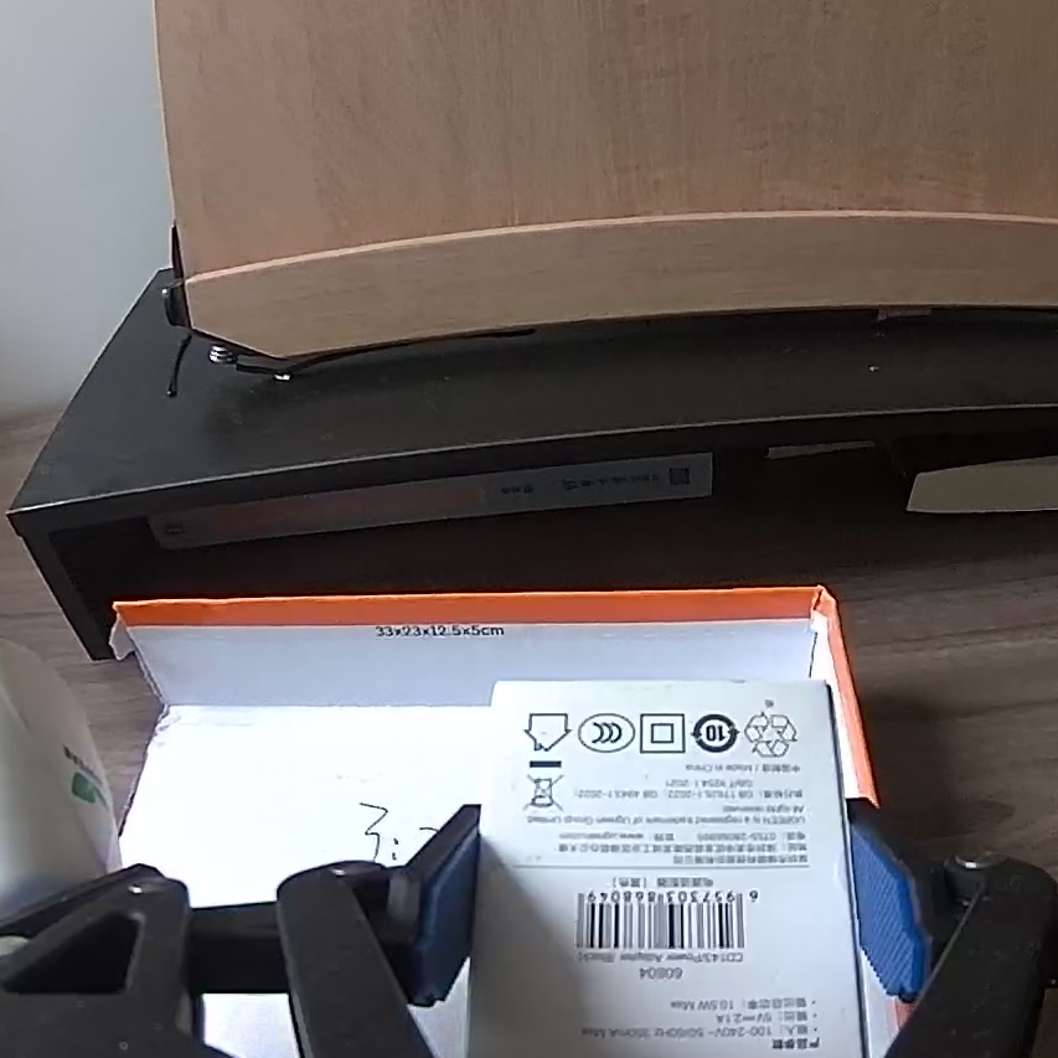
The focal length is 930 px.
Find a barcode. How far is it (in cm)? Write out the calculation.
Location: (705, 922)
Endpoints: (577, 921), (743, 921)
Size in pixels = 743 - 577 = 166 px
Real size ≈ 2.2 cm
Depth = focal length × real size / size in pixels = 930 × 2.2 / 166 = 12.3 cm
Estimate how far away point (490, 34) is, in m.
0.270
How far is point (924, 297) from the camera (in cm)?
32.3
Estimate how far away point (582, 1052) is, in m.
0.109
